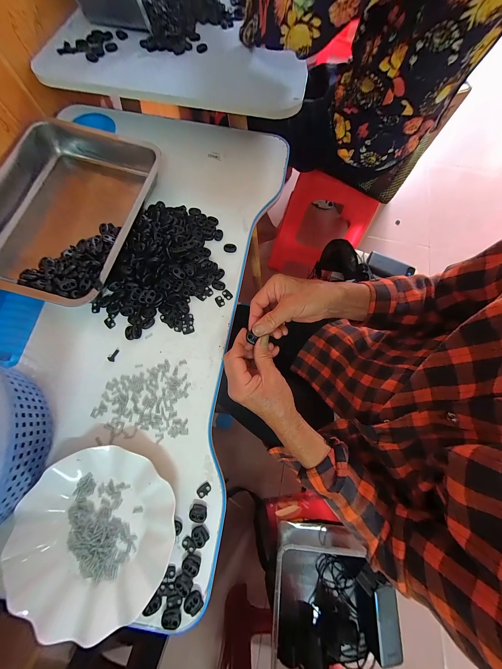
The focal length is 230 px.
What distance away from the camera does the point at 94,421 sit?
1.039ft

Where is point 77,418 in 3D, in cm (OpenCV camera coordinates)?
(-24.4, 11.8, 31.6)

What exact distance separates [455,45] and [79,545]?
97.3 centimetres

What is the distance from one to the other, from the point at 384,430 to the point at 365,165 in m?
0.666

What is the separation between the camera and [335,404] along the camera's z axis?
0.396 metres

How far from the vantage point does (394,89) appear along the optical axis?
1.515ft

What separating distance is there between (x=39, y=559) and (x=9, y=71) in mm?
743

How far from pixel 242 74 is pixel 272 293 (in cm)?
45.6

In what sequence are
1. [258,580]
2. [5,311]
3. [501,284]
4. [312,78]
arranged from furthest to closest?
[258,580], [312,78], [5,311], [501,284]

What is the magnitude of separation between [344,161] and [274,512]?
110.5cm

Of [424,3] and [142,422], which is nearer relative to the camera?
[142,422]

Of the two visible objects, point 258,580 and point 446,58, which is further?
point 258,580

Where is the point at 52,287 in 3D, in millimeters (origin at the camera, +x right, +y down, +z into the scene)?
(-283, -67, 322)

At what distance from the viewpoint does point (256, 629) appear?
2.233 ft

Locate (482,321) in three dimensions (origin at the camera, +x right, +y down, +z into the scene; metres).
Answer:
(0.236, -0.013, 0.230)

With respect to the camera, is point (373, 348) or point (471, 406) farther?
point (373, 348)

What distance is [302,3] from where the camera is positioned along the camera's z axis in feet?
1.045

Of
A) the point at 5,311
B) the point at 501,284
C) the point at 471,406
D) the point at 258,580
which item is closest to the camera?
the point at 471,406

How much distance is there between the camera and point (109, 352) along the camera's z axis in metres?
0.344

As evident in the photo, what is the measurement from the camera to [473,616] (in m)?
0.179

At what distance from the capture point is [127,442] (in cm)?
31.0

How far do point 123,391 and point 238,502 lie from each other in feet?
2.685

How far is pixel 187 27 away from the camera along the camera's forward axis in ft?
1.435
